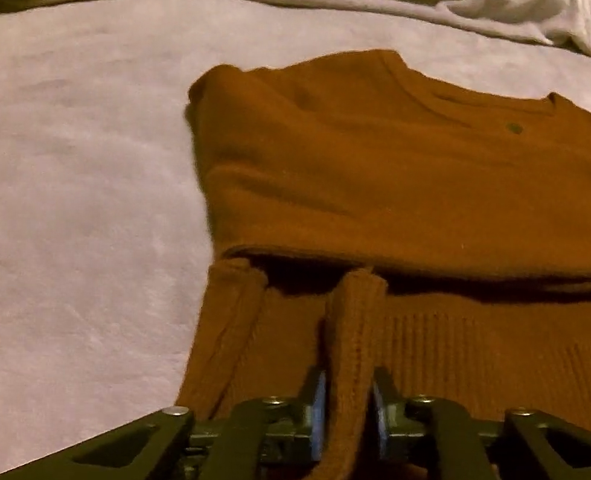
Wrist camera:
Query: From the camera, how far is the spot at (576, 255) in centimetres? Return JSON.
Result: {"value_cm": 20.8}
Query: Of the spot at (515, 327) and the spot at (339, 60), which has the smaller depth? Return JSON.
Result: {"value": "spot at (515, 327)"}
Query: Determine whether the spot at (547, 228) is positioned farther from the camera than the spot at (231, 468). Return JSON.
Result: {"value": true}
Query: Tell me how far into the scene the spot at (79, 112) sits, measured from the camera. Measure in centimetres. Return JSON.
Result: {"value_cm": 27.5}
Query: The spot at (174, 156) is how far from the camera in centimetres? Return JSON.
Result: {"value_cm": 25.5}
